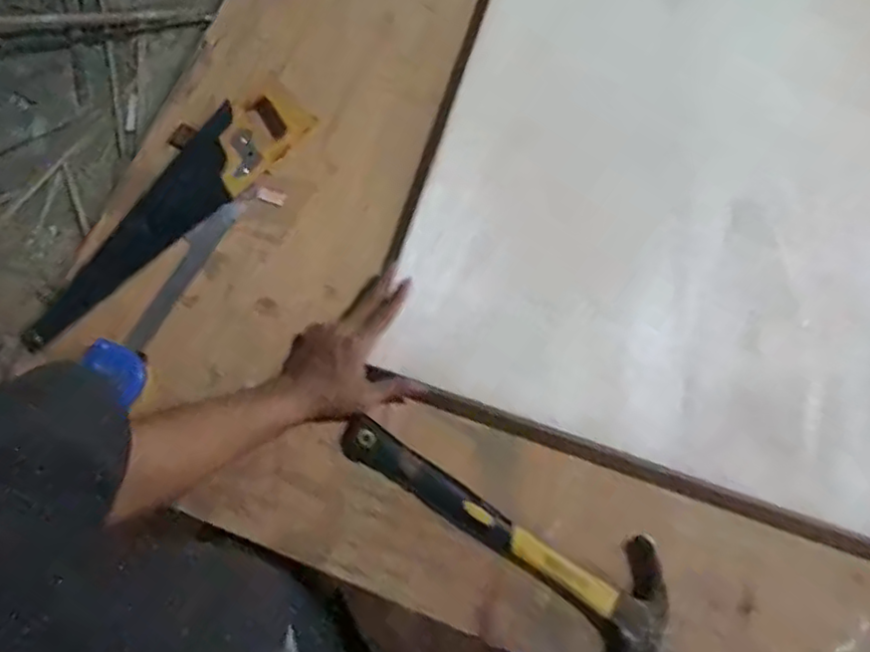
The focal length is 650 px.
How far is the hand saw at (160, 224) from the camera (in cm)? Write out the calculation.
Endpoints: (286, 93), (28, 350)
True size ~ 41.7 cm
Size in pixels = sqrt((286 - 28)**2 + (350 - 93)**2) = 364 px
Distance = focal length * true size / size in pixels = 650 * 41.7 / 364 = 74.5 cm
